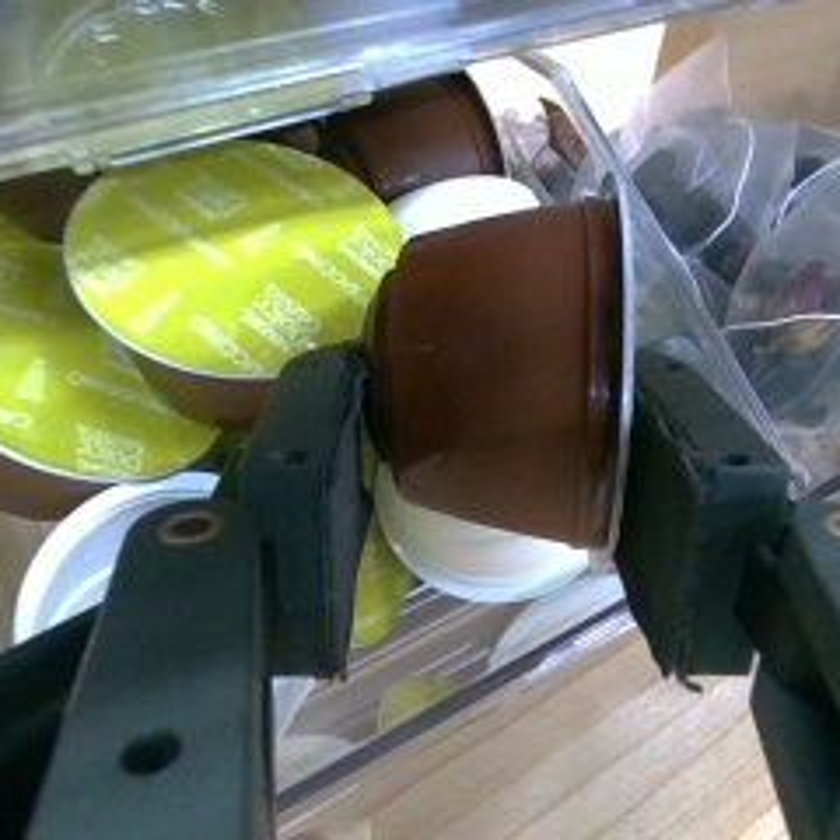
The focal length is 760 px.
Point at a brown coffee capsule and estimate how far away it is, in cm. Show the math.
Position in the image: (498, 397)
Edge pixels: (494, 217), (503, 525)
Span in the image = √((503 - 494)² + (525 - 217)²) = 308 px
Real span ≈ 4.0 cm
Distance = focal length · real span / span in the image = 760 · 4.0 / 308 = 9.9 cm
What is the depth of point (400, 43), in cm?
11.5
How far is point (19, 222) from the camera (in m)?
0.16
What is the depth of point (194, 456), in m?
0.13
